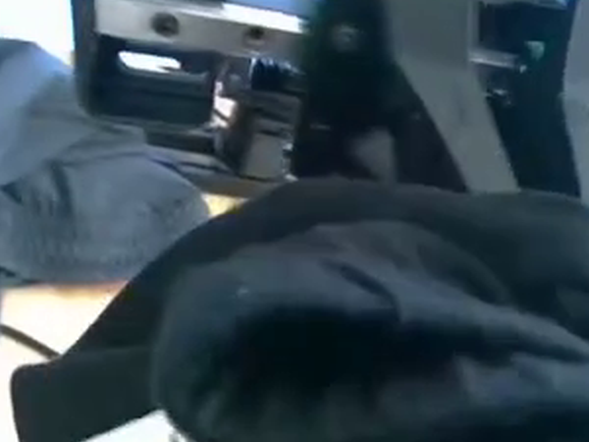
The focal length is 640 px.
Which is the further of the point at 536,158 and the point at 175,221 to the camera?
the point at 175,221

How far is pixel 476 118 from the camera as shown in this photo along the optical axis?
11.6cm

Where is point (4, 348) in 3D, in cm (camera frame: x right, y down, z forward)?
(-17.6, 7.8, 39.7)

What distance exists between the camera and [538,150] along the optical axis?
4.91 inches

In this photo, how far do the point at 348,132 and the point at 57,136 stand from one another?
0.961 ft

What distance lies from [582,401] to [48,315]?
16.13 inches

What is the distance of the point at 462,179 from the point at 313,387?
56 mm

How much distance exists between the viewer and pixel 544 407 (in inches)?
2.46

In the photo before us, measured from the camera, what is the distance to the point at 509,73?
0.446 ft

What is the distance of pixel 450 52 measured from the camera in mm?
119

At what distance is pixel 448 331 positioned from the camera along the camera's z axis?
6.9cm

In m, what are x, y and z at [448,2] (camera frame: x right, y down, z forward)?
(0.030, -0.042, 0.121)

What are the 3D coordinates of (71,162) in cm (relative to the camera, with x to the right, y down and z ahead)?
(-13.2, -3.5, 39.1)

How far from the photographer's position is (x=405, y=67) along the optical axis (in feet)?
0.38

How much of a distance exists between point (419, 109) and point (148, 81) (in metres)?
0.07

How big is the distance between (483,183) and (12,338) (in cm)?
36.7

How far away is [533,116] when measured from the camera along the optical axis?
0.422ft

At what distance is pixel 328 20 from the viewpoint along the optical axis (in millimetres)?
125

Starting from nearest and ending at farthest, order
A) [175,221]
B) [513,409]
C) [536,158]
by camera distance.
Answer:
1. [513,409]
2. [536,158]
3. [175,221]

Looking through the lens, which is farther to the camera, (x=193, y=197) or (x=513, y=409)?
(x=193, y=197)

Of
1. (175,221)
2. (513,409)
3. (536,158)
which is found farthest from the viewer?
(175,221)
